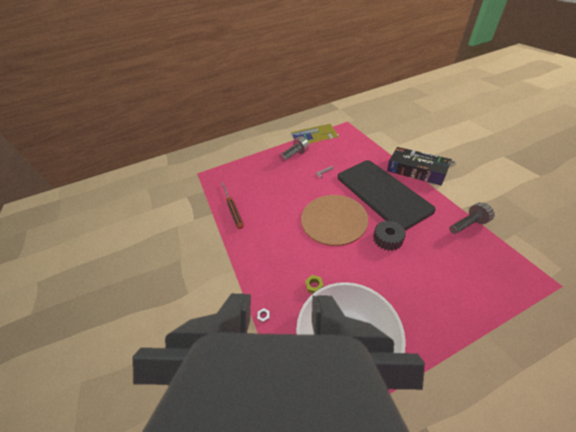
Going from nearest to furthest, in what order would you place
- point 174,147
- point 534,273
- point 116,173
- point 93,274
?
point 534,273
point 93,274
point 116,173
point 174,147

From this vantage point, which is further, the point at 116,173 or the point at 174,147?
the point at 174,147

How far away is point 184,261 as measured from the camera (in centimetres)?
37.9

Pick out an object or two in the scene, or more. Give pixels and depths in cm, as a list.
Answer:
- hex key (324,171): 47.1 cm
- screwdriver (233,211): 41.9 cm
- coaster (334,220): 39.6 cm
- bolt (476,214): 36.0 cm
- nut (262,312): 31.6 cm
- gear (391,239): 34.9 cm

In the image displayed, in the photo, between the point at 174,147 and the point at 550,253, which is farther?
the point at 174,147

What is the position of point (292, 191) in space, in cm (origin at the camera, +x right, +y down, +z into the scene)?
(0.8, -4.1, 45.2)

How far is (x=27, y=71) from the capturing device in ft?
1.77

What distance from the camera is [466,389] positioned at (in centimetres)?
25.2

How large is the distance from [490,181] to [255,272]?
0.38 m

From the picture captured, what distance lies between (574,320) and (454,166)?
0.26 meters

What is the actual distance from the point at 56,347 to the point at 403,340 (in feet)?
1.24

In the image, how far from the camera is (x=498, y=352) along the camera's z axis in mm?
270

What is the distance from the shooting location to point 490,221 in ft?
1.23

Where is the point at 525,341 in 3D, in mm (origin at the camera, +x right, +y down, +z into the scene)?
(235, 124, 274)

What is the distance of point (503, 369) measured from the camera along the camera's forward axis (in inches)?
10.23

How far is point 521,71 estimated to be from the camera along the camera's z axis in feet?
2.15

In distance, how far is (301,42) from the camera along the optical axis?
2.350 feet

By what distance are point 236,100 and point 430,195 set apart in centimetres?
56.0
